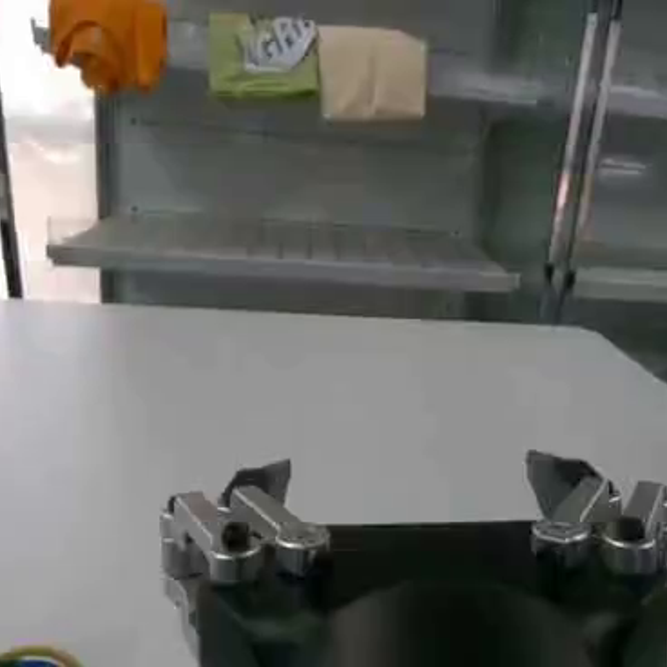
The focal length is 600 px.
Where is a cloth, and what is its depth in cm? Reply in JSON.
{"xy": [107, 33], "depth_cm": 98.7}
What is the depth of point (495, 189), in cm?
148.9
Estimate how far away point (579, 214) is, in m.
1.082
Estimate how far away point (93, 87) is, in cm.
102.7
